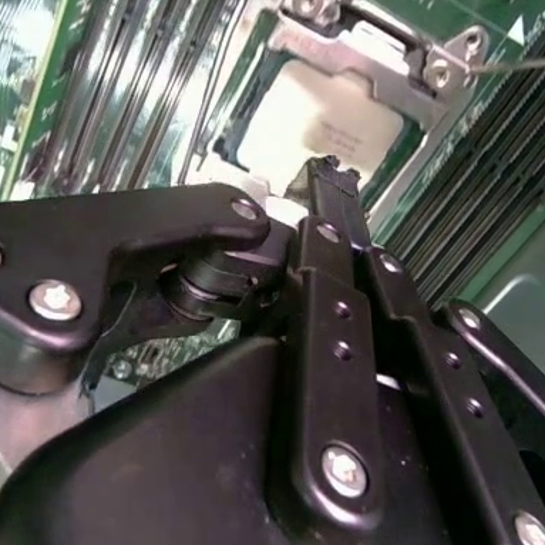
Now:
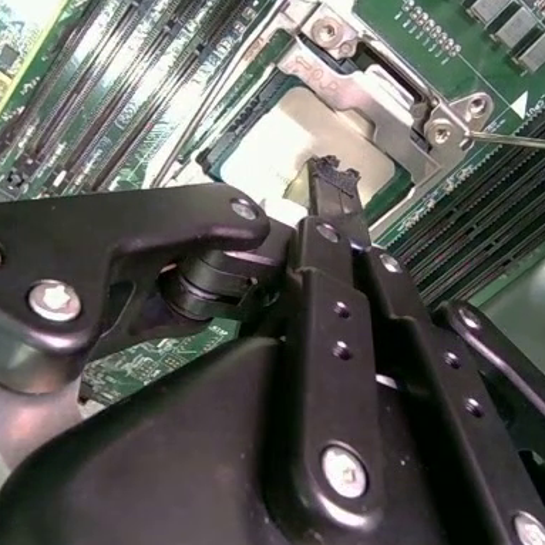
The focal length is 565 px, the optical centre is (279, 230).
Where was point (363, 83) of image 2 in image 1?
[353, 43]
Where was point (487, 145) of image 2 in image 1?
[494, 77]
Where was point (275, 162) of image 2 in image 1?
[286, 139]
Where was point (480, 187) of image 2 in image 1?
[494, 120]
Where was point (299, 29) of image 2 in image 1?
[281, 5]
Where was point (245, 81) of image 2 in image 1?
[244, 66]
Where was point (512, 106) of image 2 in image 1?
[509, 34]
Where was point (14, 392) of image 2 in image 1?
on the gripper
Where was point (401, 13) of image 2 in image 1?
out of view
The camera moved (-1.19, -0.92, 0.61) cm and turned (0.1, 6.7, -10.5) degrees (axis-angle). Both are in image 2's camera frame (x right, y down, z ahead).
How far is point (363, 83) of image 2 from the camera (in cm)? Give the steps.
In image 1: (353, 43)
Lens distortion: small
With the camera's turn undone = (353, 43) rotated by (-0.1, -6.7, 10.5) degrees = (319, 57)
Disparity in x = 319 - 363 = -44 px
Pixels from centre = 319 - 279 = 40 px
Depth = (focal length * move right - pixels from centre * move ahead) / disparity = (565 * (-1.19) - 40 * 0.61) / (-44) = (-672.35 - 24.4) / (-44) = -696.75 / (-44) = 15.8 cm
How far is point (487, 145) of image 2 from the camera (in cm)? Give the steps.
In image 1: (494, 77)
Lens distortion: small
With the camera's turn undone = (494, 77) rotated by (-0.1, -6.7, 10.5) degrees = (444, 118)
Disparity in x = 444 - 487 = -43 px
Pixels from centre = 444 - 279 = 165 px
Depth = (focal length * move right - pixels from centre * move ahead) / disparity = (565 * (-1.19) - 165 * 0.61) / (-43) = (-672.35 - 100.65) / (-43) = -773 / (-43) = 18.0 cm
